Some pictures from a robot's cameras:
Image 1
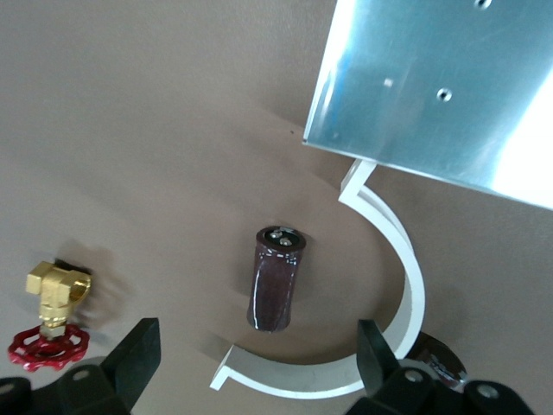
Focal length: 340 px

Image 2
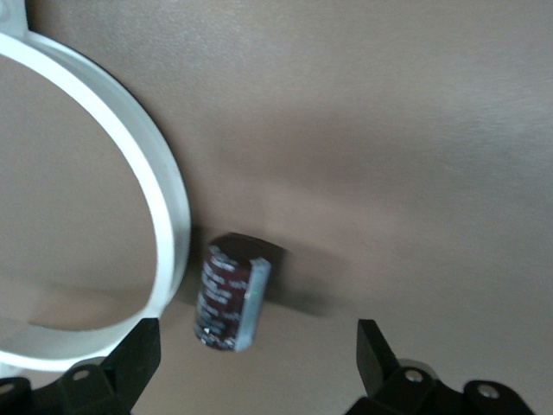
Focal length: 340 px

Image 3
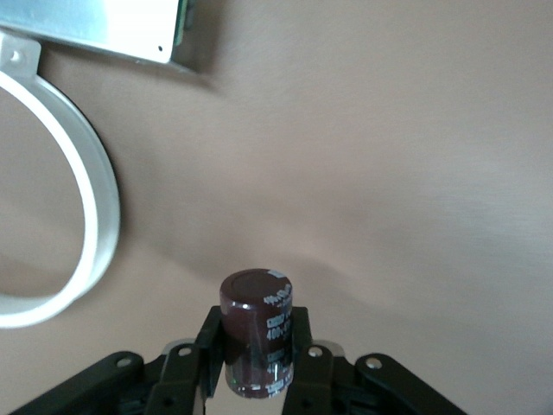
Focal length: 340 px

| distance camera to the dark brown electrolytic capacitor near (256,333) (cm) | 12.8 |
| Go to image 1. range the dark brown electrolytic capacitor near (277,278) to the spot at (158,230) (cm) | 9.2 |
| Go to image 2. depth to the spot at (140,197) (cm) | 16.1 |
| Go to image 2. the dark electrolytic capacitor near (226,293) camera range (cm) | 14.1 |
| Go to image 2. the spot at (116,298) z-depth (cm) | 18.3 |
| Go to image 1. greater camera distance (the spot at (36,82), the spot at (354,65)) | spot at (36,82) |
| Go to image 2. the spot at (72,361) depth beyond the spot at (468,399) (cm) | 7.4 |
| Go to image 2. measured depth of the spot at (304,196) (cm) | 15.3 |
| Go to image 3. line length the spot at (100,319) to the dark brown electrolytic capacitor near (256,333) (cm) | 16.2 |
